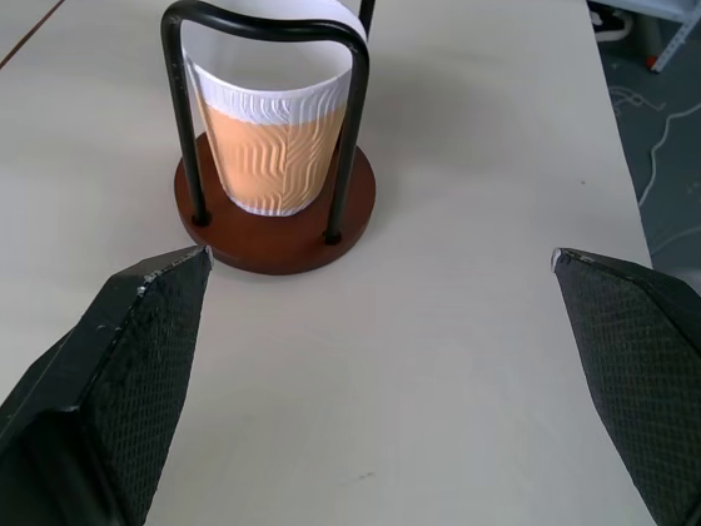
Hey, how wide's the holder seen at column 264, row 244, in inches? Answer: 2.7
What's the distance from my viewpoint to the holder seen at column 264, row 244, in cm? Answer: 23.7
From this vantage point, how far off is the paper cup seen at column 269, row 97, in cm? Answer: 17.3
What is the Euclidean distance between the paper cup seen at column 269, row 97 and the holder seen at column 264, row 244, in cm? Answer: 8.4
